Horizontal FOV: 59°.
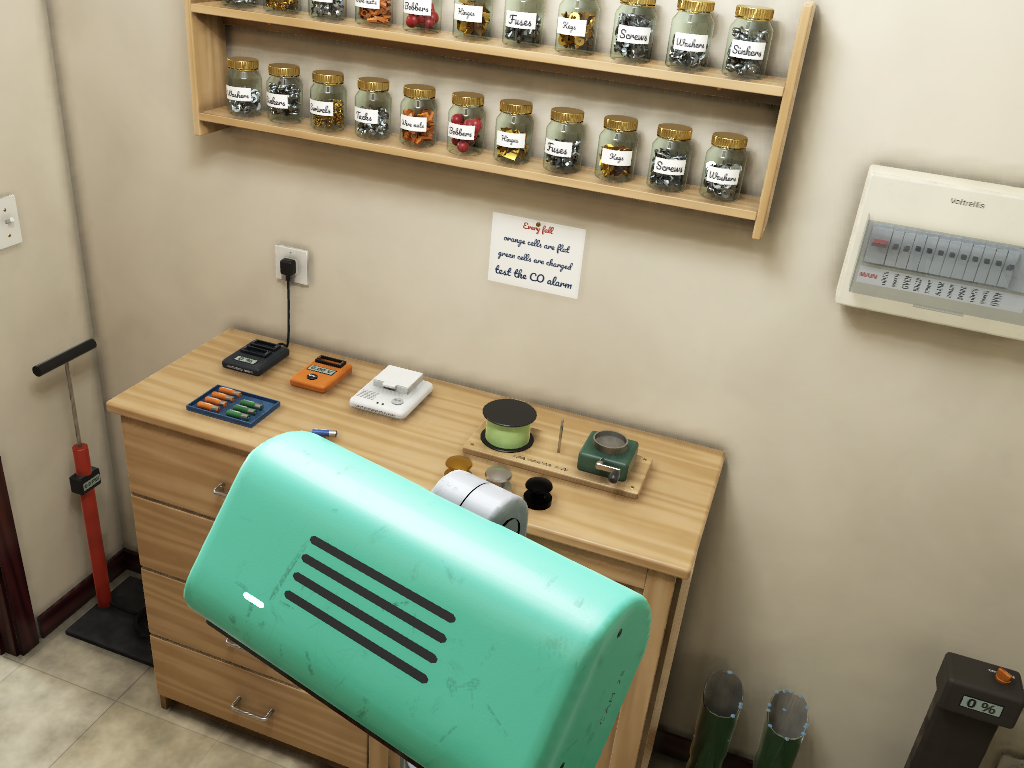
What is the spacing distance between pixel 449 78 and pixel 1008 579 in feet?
4.91

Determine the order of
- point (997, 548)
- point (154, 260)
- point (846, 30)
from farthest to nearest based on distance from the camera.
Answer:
point (154, 260) > point (997, 548) > point (846, 30)

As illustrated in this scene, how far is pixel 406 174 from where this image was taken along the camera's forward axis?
1893mm

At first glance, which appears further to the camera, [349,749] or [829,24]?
[349,749]

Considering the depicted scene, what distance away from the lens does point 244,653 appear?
2.06 m

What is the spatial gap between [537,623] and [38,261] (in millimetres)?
2211

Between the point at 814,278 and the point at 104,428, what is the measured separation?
193.0 centimetres

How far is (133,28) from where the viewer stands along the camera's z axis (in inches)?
77.64

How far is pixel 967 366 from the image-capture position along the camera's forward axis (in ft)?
5.46

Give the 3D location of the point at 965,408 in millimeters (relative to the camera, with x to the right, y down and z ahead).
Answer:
(853, 46, 1697)

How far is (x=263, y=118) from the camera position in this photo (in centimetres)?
187.4

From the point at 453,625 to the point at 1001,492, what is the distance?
1.71 m

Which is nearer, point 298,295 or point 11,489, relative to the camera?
point 298,295

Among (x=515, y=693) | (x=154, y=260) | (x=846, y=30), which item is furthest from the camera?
(x=154, y=260)

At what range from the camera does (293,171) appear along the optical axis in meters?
1.98

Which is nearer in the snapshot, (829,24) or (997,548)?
(829,24)

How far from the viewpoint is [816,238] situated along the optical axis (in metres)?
1.66

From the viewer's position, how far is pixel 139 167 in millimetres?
2122

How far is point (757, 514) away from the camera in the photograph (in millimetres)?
1942

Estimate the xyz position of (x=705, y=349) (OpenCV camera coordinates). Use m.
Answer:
(0.392, -0.070, 1.826)

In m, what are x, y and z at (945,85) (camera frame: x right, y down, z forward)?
(0.716, -0.493, 1.490)

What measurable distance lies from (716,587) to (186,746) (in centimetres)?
134.2

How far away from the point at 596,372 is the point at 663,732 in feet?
3.25
